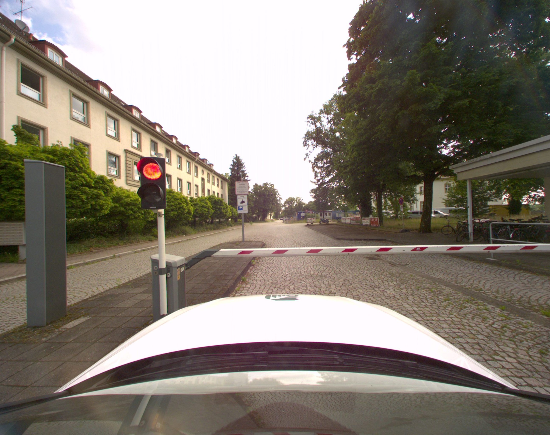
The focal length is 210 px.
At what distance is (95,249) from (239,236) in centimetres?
924

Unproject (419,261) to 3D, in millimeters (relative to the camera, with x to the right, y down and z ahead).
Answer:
(4937, 1563, 7238)

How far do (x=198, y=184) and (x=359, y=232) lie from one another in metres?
29.8

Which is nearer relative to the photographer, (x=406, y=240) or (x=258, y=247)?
(x=258, y=247)

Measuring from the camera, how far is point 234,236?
18503mm

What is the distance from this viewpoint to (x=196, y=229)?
25758mm

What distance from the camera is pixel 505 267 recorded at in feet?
18.9

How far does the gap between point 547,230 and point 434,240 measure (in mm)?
4133

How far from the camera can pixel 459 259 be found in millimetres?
7081

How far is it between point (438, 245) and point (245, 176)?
4799 centimetres

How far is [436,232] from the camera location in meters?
15.3

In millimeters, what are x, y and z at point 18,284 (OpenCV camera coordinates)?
(-7674, 1987, 6061)

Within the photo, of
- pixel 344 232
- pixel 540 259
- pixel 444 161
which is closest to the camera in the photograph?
pixel 540 259

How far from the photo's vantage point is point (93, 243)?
1145cm

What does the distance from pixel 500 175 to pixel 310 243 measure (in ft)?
30.3

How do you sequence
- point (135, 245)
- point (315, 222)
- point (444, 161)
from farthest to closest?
1. point (315, 222)
2. point (444, 161)
3. point (135, 245)

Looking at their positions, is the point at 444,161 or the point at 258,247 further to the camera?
the point at 444,161

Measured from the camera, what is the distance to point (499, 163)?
27.3 feet

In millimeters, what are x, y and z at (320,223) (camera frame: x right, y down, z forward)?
(8541, 1385, 42710)

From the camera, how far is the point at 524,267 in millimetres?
5438

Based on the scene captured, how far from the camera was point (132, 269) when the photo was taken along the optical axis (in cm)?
695

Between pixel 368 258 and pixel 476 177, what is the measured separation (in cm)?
669

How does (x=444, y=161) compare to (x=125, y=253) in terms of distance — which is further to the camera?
(x=444, y=161)
